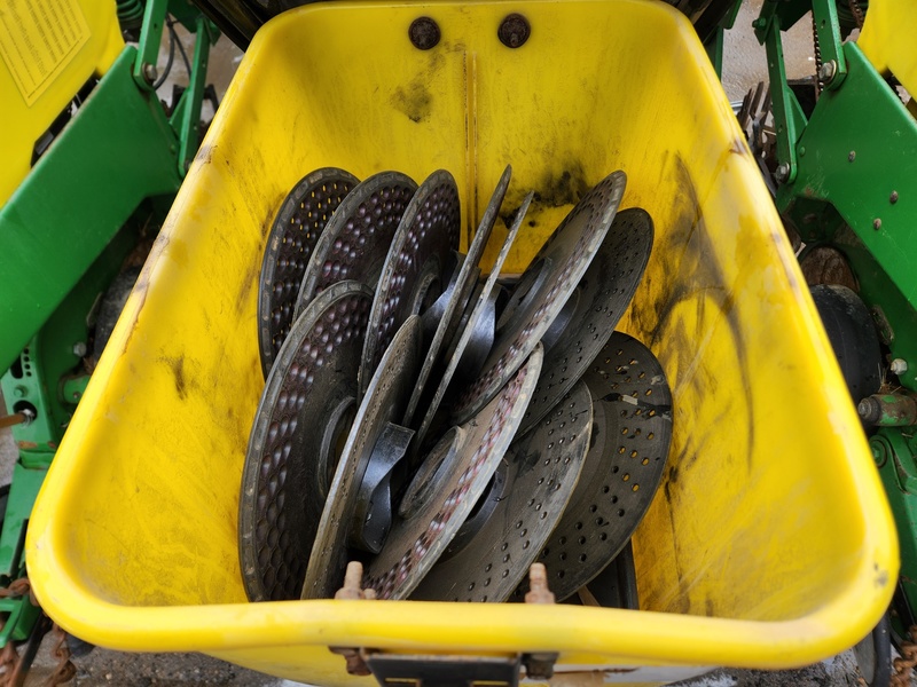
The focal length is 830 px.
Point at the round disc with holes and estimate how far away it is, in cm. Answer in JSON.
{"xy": [298, 440], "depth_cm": 62.0}
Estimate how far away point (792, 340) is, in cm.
52.5
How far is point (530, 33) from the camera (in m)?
0.794
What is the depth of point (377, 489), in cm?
65.4
